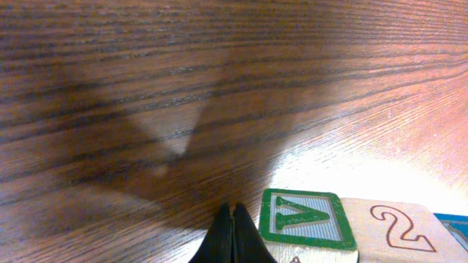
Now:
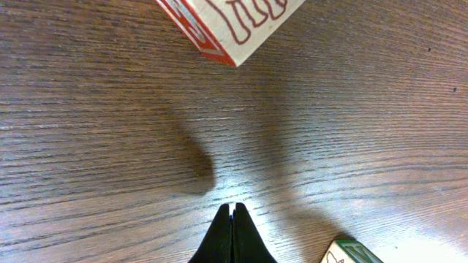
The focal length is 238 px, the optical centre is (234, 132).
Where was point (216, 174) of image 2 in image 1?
out of view
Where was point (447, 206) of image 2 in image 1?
[361, 138]
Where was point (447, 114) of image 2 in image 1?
out of view
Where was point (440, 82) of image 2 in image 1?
out of view
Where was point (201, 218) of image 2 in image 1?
out of view
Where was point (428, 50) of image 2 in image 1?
out of view
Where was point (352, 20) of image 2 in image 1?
out of view
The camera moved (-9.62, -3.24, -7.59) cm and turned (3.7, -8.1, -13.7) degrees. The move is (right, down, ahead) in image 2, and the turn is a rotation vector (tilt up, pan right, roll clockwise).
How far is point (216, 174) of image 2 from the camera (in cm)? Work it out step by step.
Same point in image 1: out of view, so can't triangulate
Depth ≈ 10.3 cm
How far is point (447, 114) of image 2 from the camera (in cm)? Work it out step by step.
Same point in image 1: out of view, so can't triangulate
Depth ≈ 15.8 cm
